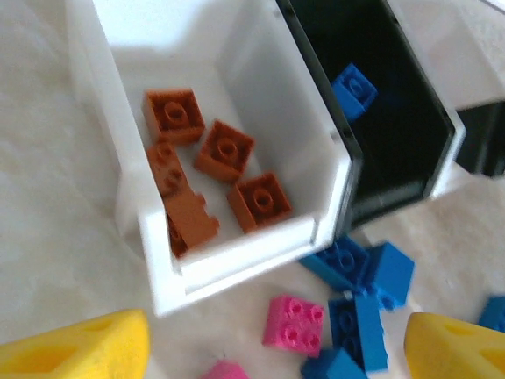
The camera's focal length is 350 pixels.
Q: Counting pixel columns from the left edge, does the blocky pink plastic lego at (295, 322) sit in a higher-numbered column than the blue lego at (503, 316)?
a: no
b: yes
A: a
Q: To slide the blue lego at (503, 316) until it touches the blue brick at (357, 331), which way, right or left, must the blue lego at (503, 316) be pushed as seen in the image?
a: right
b: left
A: b
